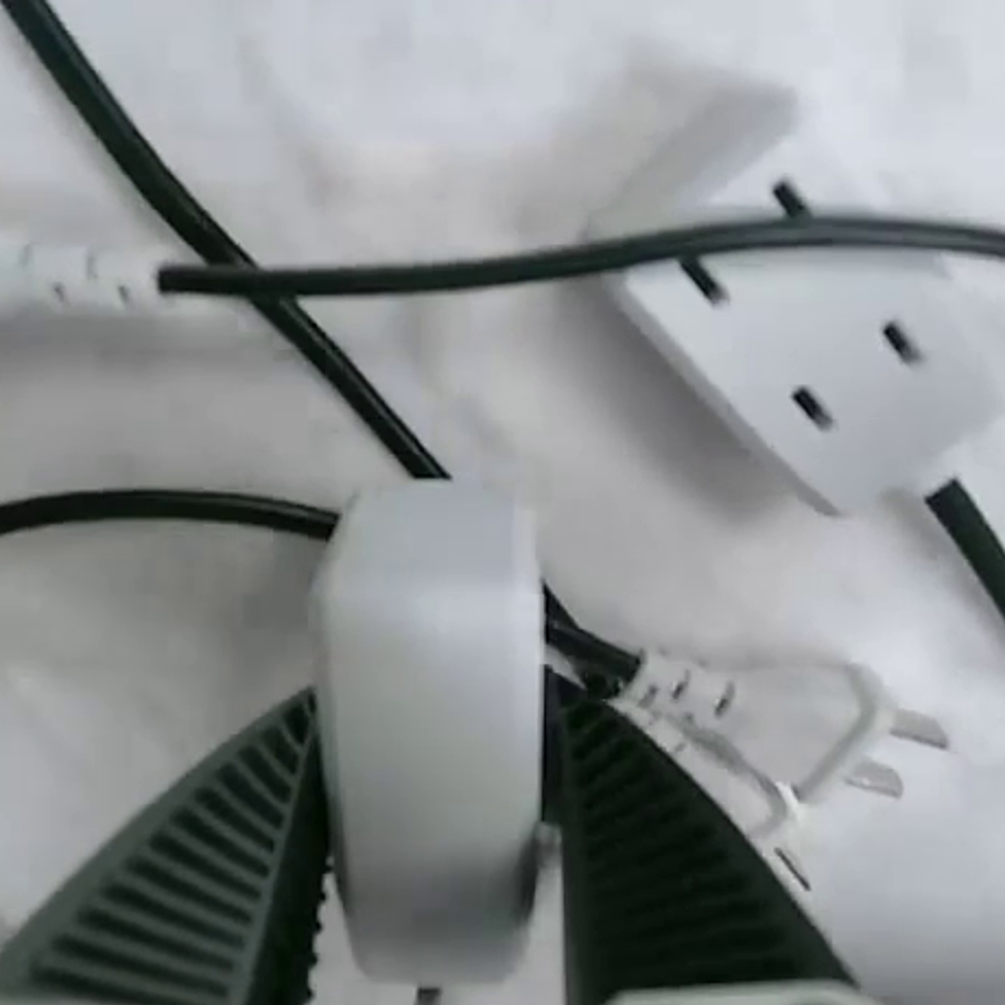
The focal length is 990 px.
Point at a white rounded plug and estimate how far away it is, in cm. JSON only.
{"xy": [427, 634], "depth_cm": 9.8}
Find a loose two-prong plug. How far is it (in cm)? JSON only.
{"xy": [818, 735], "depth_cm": 16.1}
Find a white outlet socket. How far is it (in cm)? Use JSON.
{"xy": [818, 348], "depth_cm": 12.0}
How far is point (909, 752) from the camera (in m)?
0.164
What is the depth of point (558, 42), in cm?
10.3
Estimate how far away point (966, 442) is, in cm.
12.9
